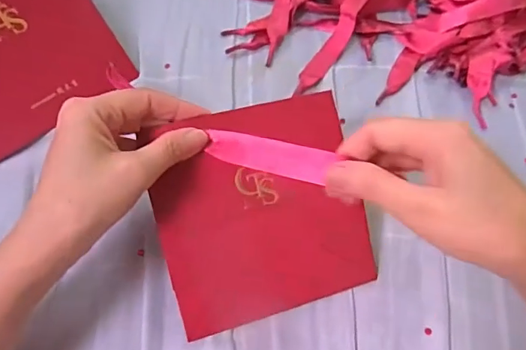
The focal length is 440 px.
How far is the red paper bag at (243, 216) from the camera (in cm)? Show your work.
Edges: (228, 110), (287, 311)
Real span ≈ 13.8 cm
Span in the image = √((287 − 228)² + (311 − 110)²) = 209 px
Distance from the camera = focal length × real span ÷ span in the image = 440 × 13.8 ÷ 209 = 29.1 cm
